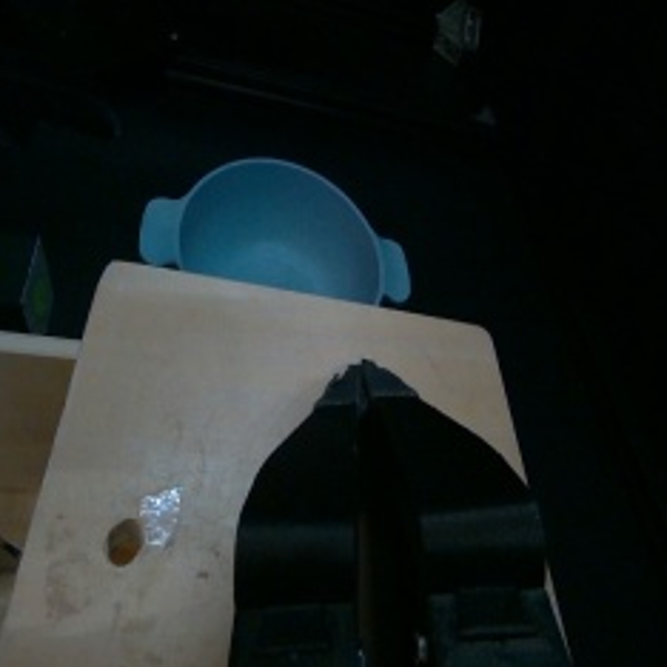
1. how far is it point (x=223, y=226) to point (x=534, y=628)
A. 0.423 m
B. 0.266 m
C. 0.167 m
B
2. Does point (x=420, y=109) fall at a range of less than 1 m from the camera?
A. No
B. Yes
B
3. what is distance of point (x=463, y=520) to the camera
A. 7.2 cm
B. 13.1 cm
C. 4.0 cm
A
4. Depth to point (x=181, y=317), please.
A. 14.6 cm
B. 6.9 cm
A
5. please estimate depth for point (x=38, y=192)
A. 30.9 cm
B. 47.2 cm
A
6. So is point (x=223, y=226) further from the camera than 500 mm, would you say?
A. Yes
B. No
B
